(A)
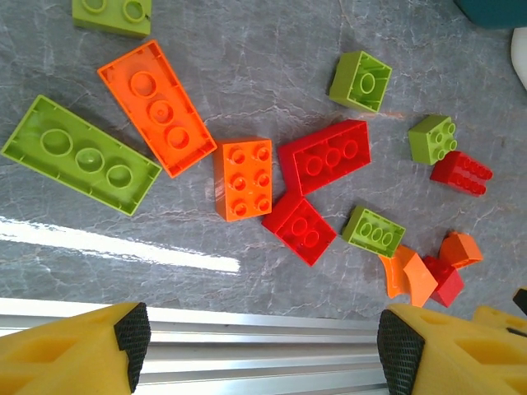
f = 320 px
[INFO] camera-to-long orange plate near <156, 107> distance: 169 millimetres
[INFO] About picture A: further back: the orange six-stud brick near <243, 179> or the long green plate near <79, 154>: The orange six-stud brick
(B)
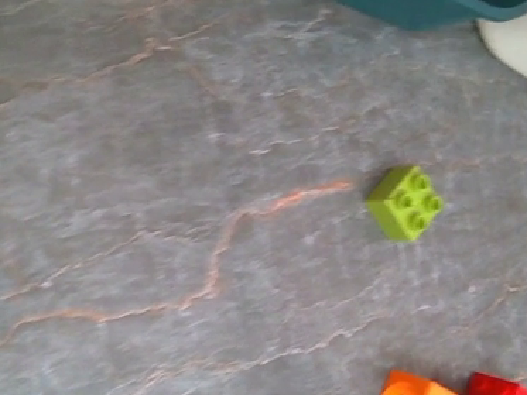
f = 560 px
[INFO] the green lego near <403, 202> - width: 37 millimetres
